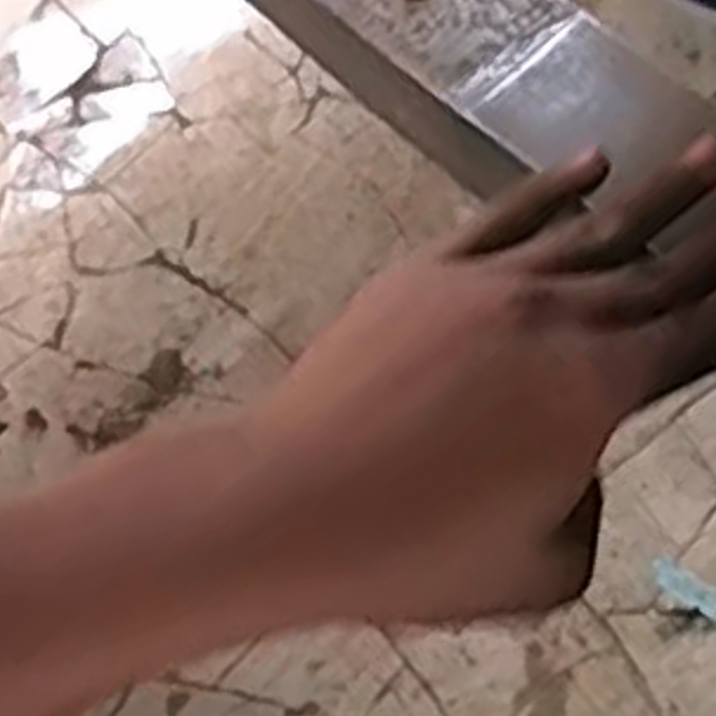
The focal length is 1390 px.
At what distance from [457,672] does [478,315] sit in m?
0.299

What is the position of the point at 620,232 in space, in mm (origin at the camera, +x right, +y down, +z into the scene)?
(75, -36, 395)

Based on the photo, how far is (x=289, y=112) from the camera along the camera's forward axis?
748 millimetres

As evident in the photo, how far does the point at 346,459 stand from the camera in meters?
0.346

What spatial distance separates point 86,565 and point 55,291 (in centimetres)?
39.1

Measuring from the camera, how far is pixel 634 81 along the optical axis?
45.2cm

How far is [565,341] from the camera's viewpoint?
35.6 cm

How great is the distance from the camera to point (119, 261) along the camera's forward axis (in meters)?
0.713

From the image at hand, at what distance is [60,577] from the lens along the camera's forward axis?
0.330 m

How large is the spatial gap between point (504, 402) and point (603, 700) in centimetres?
30.0

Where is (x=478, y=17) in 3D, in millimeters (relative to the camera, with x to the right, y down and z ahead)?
(41, -116, 467)

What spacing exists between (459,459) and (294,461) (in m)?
0.041

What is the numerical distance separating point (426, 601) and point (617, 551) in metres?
0.305

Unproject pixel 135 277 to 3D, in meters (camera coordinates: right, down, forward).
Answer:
(-0.111, -0.041, 0.708)

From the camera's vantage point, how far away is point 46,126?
0.750 metres

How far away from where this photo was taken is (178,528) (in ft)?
1.107

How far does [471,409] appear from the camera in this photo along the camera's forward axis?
1.151ft

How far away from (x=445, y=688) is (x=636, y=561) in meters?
0.104
